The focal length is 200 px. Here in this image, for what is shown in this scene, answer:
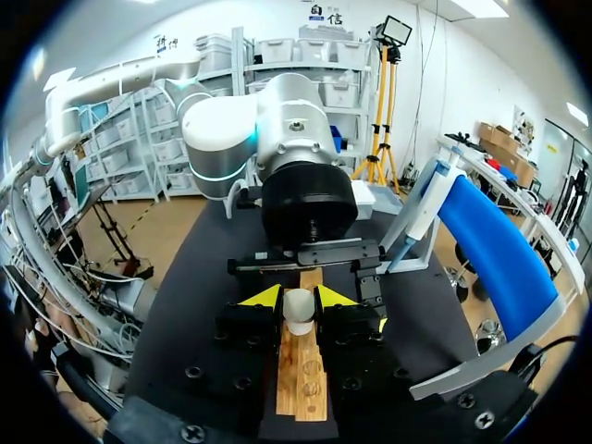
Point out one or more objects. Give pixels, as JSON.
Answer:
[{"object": "white stopper", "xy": [298, 314]}]

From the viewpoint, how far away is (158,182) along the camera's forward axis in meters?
2.117

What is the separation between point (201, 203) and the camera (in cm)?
201.5

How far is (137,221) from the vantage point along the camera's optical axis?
5.822 ft

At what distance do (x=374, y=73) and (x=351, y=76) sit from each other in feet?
0.930

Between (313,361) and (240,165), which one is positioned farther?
(240,165)

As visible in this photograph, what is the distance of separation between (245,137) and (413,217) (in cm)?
25.7

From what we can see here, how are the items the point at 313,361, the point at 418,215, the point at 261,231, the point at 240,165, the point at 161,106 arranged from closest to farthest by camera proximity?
the point at 313,361
the point at 418,215
the point at 240,165
the point at 261,231
the point at 161,106

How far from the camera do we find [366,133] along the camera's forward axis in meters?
1.614

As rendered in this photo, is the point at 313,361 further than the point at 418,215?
No

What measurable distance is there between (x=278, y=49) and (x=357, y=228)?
1.596 meters

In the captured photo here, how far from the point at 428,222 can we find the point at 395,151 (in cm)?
239.5

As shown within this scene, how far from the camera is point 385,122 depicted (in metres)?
1.906

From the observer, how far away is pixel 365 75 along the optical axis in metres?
1.506

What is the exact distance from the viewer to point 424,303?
1.049 feet

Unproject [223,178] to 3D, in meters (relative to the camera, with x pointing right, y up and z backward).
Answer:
(-0.116, 0.058, -0.275)

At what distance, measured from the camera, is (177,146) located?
1.770 metres

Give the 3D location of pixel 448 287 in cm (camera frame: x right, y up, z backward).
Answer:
(35.0, -16.8, -34.0)
